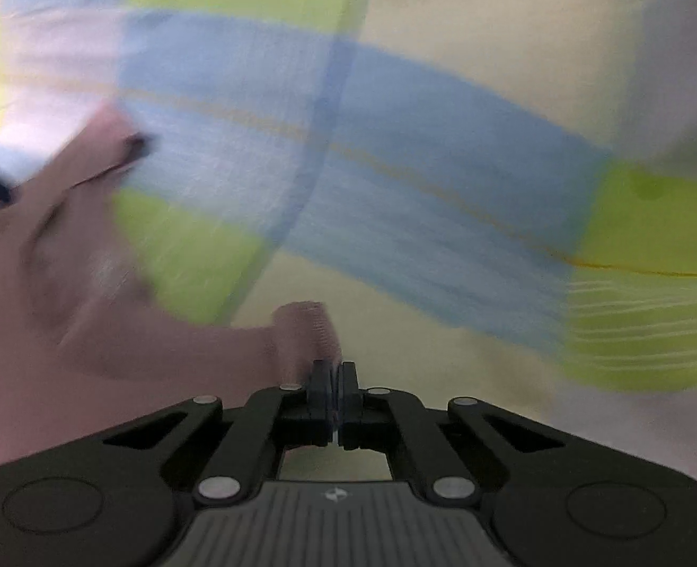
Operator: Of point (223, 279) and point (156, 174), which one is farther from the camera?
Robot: Point (156, 174)
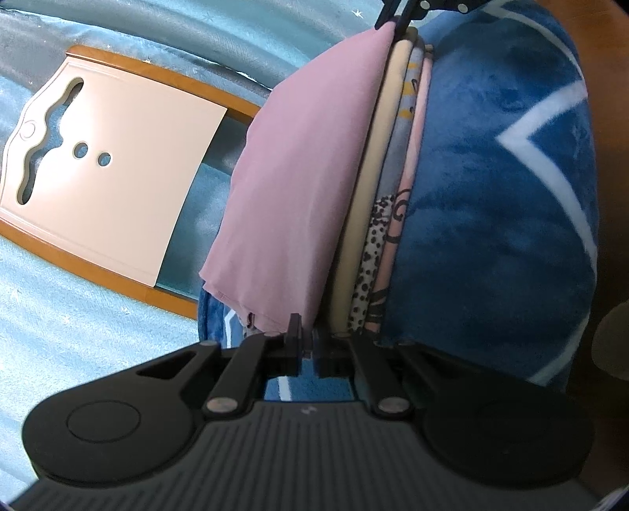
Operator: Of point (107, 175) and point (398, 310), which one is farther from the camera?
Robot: Point (107, 175)
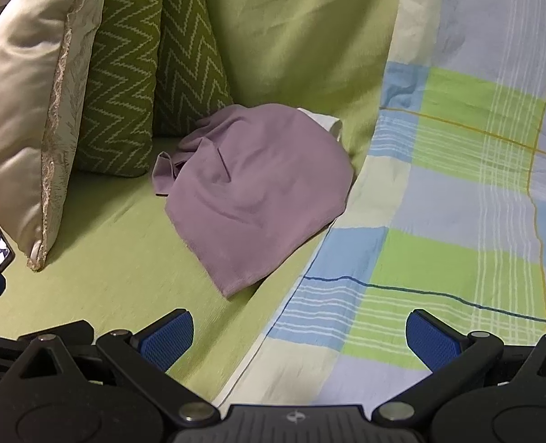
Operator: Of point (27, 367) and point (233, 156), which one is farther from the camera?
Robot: Point (233, 156)
